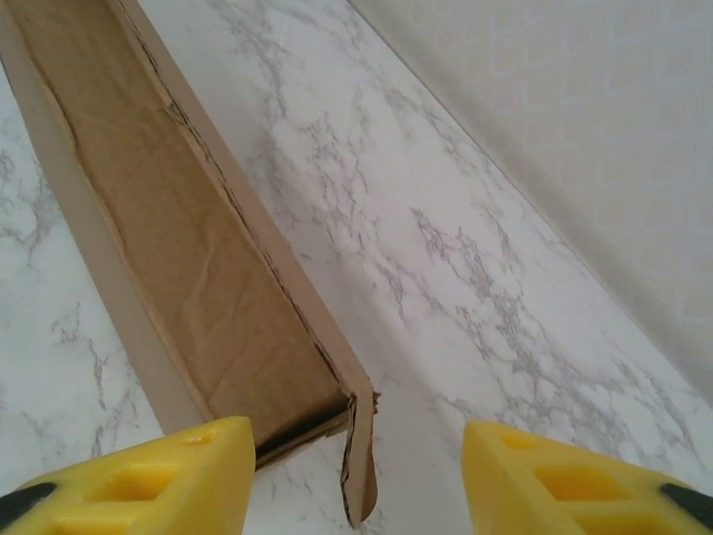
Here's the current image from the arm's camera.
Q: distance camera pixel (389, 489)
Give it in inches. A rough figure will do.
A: around 11 inches
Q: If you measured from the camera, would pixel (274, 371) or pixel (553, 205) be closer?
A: pixel (274, 371)
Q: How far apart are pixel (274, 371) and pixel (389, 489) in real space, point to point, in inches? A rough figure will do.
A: around 8 inches
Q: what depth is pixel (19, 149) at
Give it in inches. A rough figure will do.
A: around 13 inches
